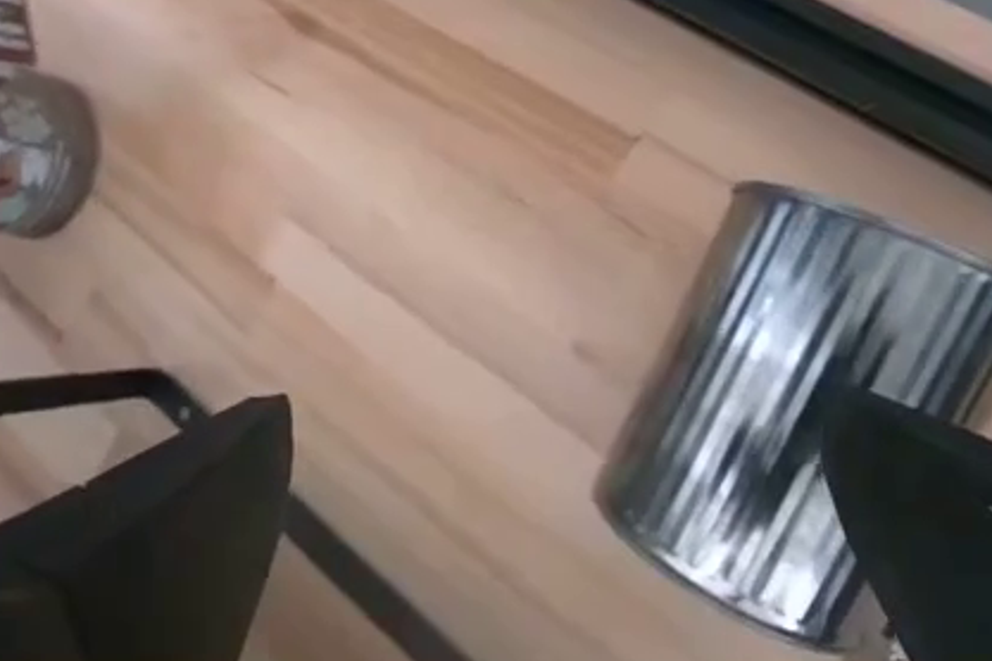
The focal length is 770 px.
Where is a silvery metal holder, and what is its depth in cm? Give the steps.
Location: (838, 305)
Opposite edges: (724, 605), (902, 232)
Span in the image = √((902 − 724)² + (605 − 232)²) = 413 px
Real span ≈ 8.9 cm
Distance from the camera = focal length × real span / span in the image = 770 × 8.9 / 413 = 16.6 cm
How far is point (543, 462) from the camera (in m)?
0.263
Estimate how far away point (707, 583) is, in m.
0.171
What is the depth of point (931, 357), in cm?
16.0
